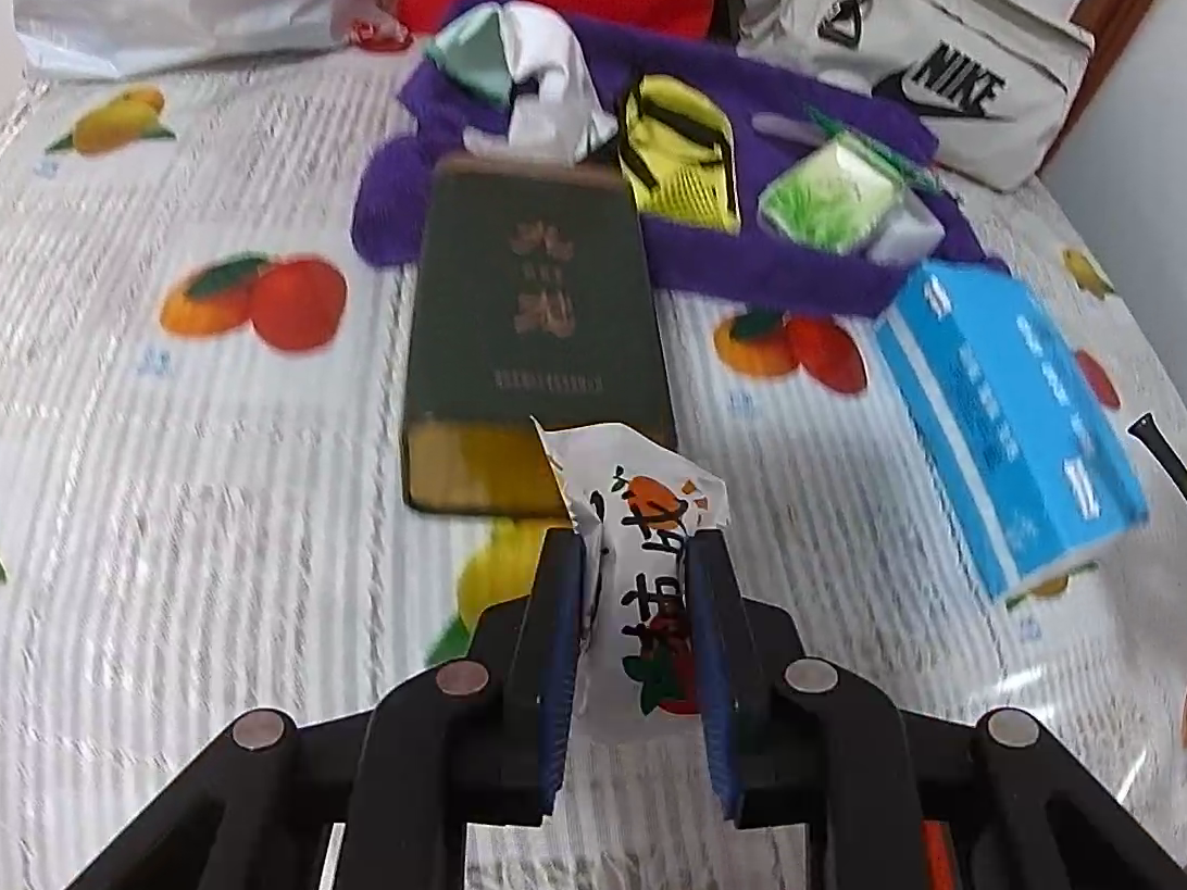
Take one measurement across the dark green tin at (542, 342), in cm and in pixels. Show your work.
Physical size ≈ 7.7 cm
Opposite edges: (411, 330), (663, 353)
Size in pixels = √((663 - 411)² + (353 - 330)²) = 253 px
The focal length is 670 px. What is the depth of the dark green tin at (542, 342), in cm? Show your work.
Distance = focal length · physical size / size in pixels = 670 · 7.7 / 253 = 20.4 cm
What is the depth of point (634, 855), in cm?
16.7
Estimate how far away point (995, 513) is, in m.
0.26
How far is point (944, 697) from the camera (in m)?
0.23
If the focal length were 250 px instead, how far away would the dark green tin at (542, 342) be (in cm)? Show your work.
Distance = focal length · physical size / size in pixels = 250 · 7.7 / 253 = 7.6 cm
